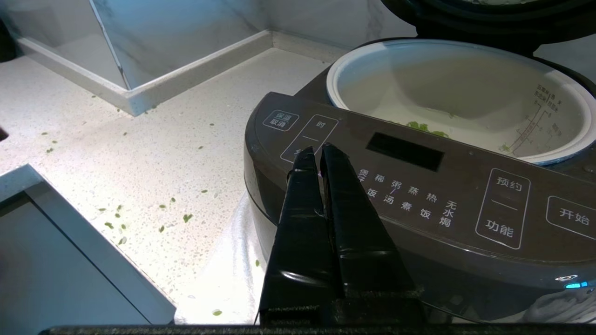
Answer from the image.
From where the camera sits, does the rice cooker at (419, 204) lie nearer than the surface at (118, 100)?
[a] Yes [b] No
a
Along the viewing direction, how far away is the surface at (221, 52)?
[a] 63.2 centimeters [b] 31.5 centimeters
a
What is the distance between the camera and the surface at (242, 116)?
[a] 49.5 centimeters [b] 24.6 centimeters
a
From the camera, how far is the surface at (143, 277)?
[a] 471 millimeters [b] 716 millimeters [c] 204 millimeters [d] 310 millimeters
d
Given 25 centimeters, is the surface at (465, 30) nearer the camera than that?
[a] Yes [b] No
b
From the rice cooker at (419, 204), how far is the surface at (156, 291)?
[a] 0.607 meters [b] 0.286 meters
b
